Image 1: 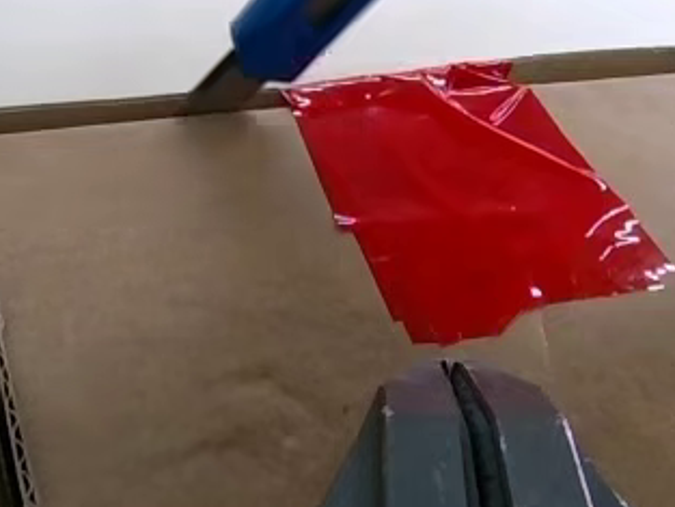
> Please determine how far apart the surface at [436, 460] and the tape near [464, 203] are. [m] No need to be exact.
0.08 m.
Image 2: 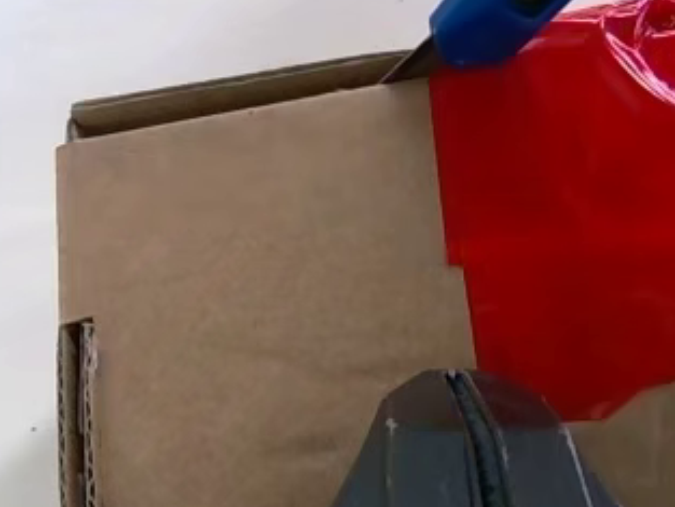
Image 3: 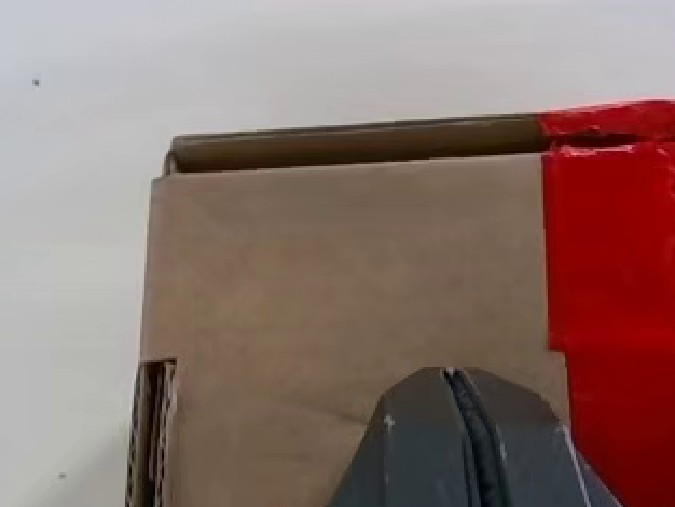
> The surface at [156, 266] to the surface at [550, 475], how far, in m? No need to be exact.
0.06 m.
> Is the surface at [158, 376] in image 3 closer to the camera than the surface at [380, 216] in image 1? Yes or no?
Yes.
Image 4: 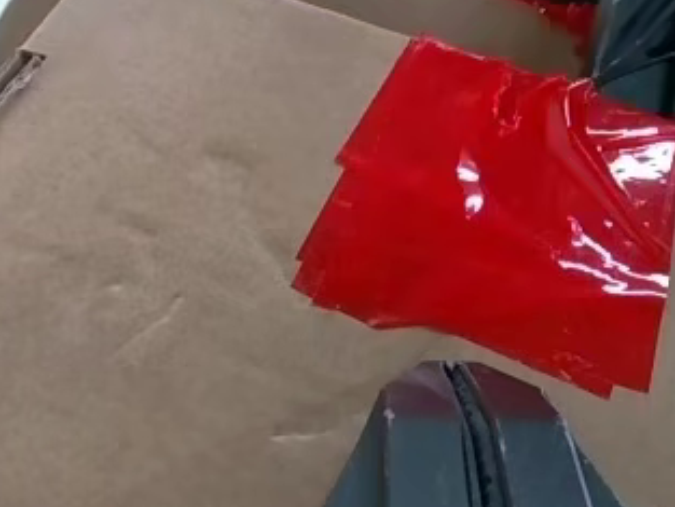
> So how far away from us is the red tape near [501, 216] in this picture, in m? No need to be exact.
0.12 m.
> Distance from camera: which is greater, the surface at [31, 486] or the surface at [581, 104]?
The surface at [581, 104].
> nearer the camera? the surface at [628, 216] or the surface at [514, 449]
The surface at [514, 449].
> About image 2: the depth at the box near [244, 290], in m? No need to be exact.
0.11 m.
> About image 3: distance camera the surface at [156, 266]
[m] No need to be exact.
0.11 m.
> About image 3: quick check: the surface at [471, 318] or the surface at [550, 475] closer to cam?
The surface at [550, 475].
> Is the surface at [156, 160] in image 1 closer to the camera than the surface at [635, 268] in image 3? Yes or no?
No.
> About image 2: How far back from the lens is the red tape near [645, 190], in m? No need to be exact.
0.11 m.
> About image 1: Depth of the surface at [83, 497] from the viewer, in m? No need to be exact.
0.10 m.
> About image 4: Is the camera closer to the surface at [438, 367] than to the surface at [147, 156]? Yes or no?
Yes.
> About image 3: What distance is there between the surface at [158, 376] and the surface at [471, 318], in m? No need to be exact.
0.04 m.
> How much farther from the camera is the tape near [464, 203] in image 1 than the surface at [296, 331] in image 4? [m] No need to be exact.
0.03 m.
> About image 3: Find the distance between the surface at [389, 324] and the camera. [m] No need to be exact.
0.10 m.
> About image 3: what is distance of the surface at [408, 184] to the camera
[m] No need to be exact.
0.11 m.
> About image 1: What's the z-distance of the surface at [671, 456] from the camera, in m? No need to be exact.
0.11 m.
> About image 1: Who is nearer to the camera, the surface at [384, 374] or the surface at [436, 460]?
The surface at [436, 460].
